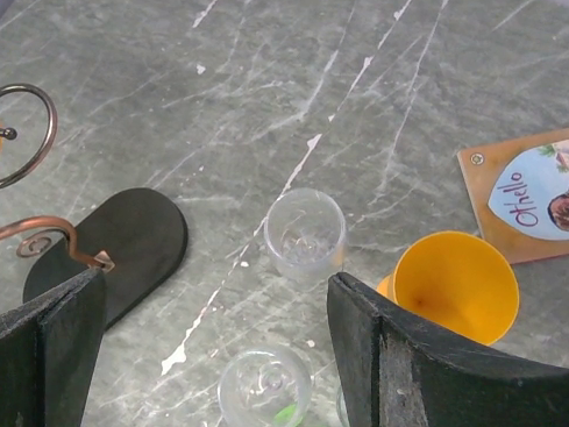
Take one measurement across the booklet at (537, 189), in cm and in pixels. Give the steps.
Real span ~ 12.8 cm
Endpoints: (527, 137), (550, 256)
Span in pixels = sqrt((550 - 527)**2 + (256 - 137)**2) = 121 px
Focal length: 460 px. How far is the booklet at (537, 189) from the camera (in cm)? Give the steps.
Distance = focal length * real span / span in pixels = 460 * 12.8 / 121 = 48.7 cm
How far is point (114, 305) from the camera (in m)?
0.52
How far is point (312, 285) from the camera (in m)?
0.50
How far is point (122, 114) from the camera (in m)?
0.59
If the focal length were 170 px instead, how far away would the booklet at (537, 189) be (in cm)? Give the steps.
Distance = focal length * real span / span in pixels = 170 * 12.8 / 121 = 18.0 cm
